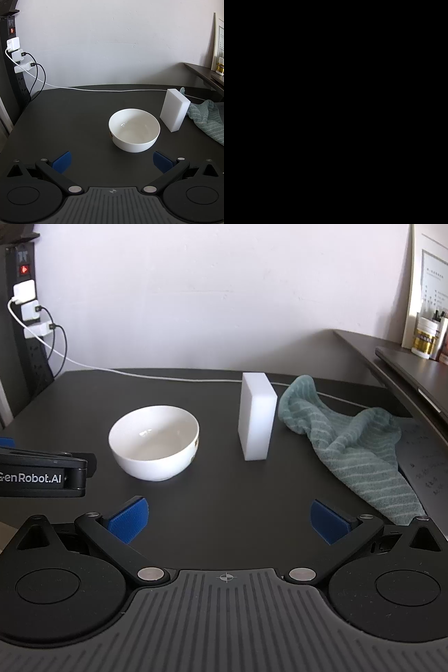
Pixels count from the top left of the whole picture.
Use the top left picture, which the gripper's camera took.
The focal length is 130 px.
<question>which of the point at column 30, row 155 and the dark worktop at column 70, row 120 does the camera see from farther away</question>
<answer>dark worktop at column 70, row 120</answer>
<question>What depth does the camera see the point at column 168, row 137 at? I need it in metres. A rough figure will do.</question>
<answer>0.31</answer>
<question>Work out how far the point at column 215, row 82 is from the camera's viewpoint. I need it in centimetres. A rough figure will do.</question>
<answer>34</answer>
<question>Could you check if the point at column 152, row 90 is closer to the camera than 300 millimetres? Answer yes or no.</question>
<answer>No.</answer>
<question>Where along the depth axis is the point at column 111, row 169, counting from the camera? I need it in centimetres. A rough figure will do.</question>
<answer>24</answer>
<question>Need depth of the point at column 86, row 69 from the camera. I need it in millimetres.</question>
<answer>514</answer>
